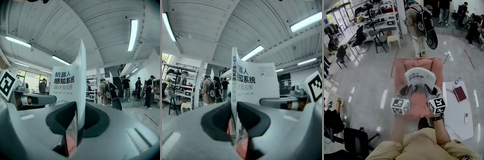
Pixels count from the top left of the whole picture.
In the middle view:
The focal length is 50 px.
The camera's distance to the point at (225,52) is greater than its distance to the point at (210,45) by 0.51 m.
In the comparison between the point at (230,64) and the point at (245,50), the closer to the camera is the point at (245,50).
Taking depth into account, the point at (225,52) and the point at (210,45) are 0.69 m apart.
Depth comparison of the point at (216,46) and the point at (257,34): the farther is the point at (216,46).
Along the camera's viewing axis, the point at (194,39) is 1.08 m out.
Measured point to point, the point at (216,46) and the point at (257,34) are 1.54 m apart.
